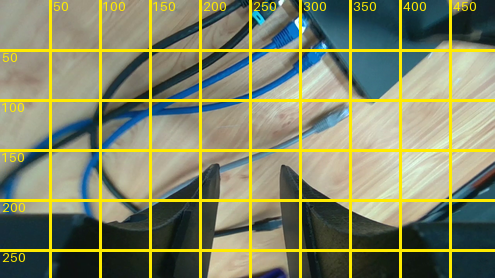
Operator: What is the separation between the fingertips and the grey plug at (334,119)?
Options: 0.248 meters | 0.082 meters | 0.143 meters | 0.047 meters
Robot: 0.143 meters
